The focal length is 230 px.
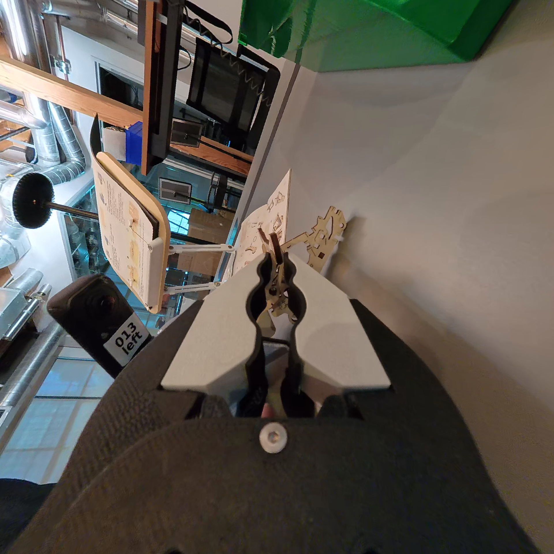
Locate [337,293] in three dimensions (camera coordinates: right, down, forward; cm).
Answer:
(2.6, 0.7, 9.8)

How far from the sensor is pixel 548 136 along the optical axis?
0.251 feet

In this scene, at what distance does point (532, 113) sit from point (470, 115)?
0.03 metres

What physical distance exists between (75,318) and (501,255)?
0.814 feet

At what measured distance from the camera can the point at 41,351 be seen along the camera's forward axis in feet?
12.77

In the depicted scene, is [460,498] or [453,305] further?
[453,305]

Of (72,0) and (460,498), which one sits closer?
(460,498)

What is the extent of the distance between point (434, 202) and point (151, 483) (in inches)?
5.48

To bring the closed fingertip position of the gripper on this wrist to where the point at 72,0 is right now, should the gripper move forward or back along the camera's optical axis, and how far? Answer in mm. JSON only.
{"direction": "forward", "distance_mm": 2296}

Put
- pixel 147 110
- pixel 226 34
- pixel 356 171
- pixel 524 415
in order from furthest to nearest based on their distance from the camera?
pixel 226 34 > pixel 147 110 > pixel 356 171 > pixel 524 415

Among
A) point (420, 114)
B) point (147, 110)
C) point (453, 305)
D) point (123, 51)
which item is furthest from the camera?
point (123, 51)

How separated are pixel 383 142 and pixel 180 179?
4548mm

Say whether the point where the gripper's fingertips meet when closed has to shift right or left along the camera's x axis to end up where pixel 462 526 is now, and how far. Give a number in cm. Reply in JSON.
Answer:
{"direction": "right", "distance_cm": 3.0}

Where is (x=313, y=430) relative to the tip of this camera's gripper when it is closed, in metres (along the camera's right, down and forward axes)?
(0.007, 0.048, -0.102)

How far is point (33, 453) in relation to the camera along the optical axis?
143.54 inches

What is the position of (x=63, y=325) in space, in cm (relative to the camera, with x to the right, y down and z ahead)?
(-15.9, 3.6, 17.3)

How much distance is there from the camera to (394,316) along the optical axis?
0.387 feet

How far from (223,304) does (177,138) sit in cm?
277.8

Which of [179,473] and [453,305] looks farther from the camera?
[453,305]

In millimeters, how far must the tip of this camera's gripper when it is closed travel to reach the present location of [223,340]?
86

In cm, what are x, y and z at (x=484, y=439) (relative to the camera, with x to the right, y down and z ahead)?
(6.8, 5.3, 7.6)

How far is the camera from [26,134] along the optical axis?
122.44 inches

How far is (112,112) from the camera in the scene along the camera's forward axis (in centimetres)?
225.3

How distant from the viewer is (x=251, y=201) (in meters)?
0.56

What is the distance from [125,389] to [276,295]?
0.325 feet

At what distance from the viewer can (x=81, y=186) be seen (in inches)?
132.55

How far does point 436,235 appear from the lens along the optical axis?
0.11m
